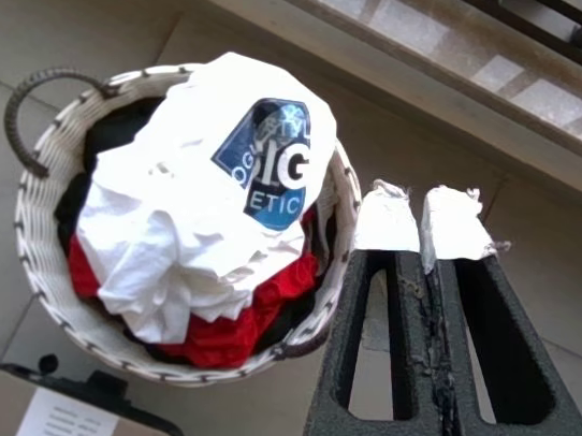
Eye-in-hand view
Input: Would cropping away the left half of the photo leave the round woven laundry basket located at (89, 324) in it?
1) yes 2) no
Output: 2
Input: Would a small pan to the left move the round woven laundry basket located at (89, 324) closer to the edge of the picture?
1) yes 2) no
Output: 2
